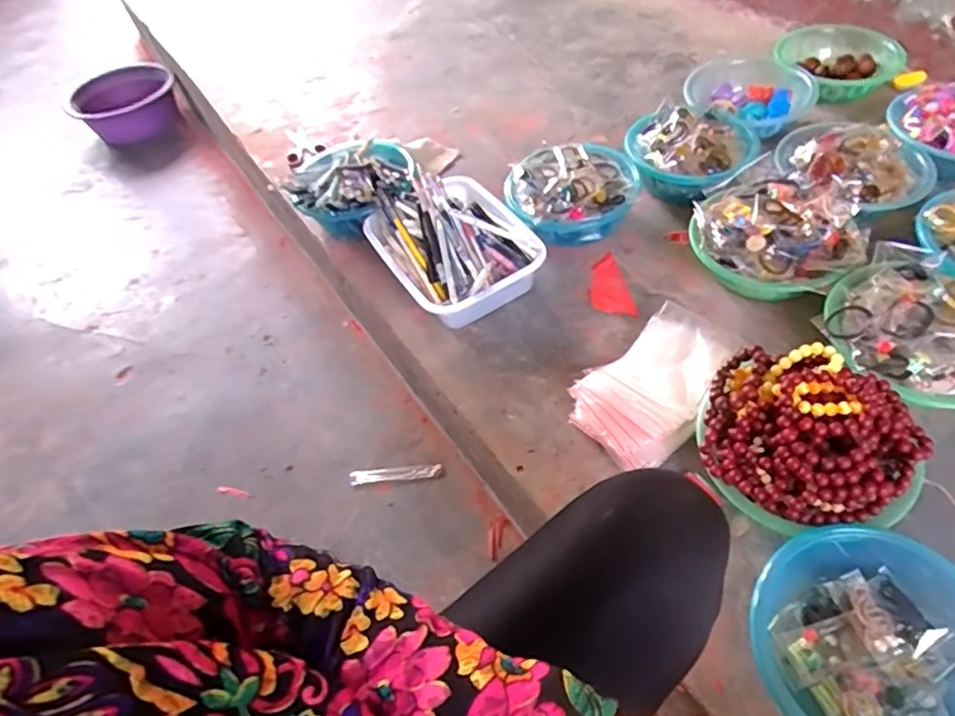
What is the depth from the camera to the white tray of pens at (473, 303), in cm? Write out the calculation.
Edges: (375, 210), (467, 325)
Physical size parallel to the image plane ~ 23.7 cm
Size in the image = sqrt((467 - 375)**2 + (325 - 210)**2) = 147 px
Focal length ~ 610 px
Distance = focal length * physical size / size in the image = 610 * 23.7 / 147 = 98.3 cm
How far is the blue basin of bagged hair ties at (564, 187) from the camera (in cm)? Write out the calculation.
Edges: (503, 188), (641, 188)
Physical size parallel to the image plane ~ 23.4 cm
Size in the image = 641 - 503 = 138 px
Distance = focal length * physical size / size in the image = 610 * 23.4 / 138 = 103.4 cm
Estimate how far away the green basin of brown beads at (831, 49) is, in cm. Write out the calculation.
Edges: (772, 55), (907, 55)
Physical size parallel to the image plane ~ 27.5 cm
Size in the image = 907 - 772 = 135 px
Distance = focal length * physical size / size in the image = 610 * 27.5 / 135 = 124.3 cm
